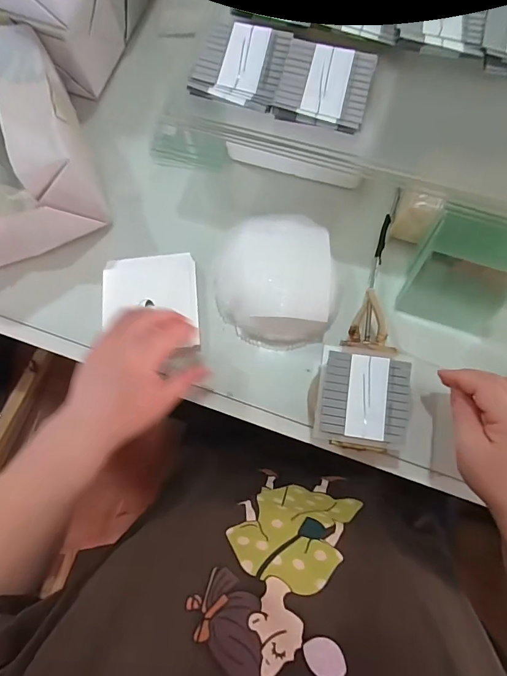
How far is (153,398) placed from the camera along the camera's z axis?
34.5 cm

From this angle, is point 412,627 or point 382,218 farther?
point 382,218

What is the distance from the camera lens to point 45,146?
15.32 inches

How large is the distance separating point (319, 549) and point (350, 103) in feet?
1.219

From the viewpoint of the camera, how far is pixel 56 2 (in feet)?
1.379

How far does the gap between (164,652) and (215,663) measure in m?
0.028

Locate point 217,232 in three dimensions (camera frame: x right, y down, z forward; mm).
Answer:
(-44, -129, 491)

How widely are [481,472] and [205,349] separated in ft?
0.910

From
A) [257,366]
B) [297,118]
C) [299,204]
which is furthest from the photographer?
[299,204]

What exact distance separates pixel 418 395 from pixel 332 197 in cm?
25.3

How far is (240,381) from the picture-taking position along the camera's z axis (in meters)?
0.430

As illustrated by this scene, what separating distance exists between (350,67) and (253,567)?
0.422 metres

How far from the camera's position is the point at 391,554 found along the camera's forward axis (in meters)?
0.307

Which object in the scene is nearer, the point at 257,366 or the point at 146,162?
the point at 257,366

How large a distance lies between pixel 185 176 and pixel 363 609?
1.581 ft

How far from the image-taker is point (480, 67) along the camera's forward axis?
1.237 feet

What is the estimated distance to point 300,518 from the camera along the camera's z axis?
31.9 cm

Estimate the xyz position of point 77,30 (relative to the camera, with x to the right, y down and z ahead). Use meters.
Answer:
(-0.202, -0.352, 0.459)

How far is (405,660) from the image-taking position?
0.739 feet

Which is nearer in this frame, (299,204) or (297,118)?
(297,118)

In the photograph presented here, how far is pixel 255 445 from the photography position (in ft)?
1.979

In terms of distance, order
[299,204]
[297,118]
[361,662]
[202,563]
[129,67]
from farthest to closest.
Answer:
[129,67] → [299,204] → [297,118] → [202,563] → [361,662]

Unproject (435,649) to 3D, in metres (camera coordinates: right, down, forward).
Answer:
(0.106, 0.182, 0.233)
